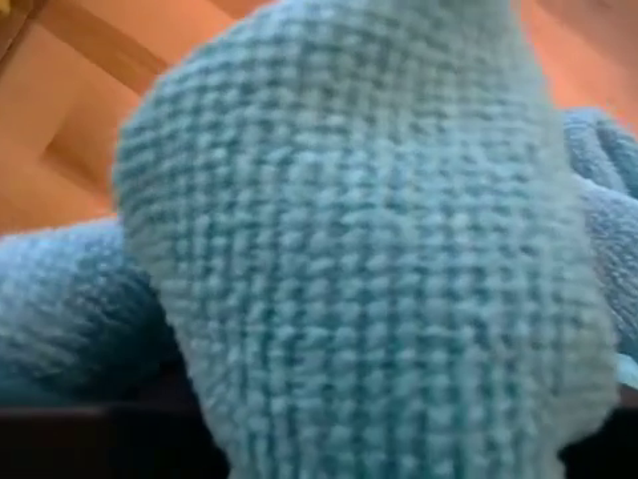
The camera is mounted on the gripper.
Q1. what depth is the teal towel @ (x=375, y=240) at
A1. 0.048 m

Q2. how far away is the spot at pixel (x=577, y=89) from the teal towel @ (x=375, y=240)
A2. 0.158 m

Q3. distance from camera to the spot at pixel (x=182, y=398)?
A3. 0.058 m

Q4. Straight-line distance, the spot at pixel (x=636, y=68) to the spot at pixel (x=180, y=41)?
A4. 0.172 m

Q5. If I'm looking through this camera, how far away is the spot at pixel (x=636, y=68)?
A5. 0.163 m

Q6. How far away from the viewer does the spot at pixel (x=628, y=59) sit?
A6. 0.162 m

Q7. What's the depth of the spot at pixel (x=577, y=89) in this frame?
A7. 0.163 m

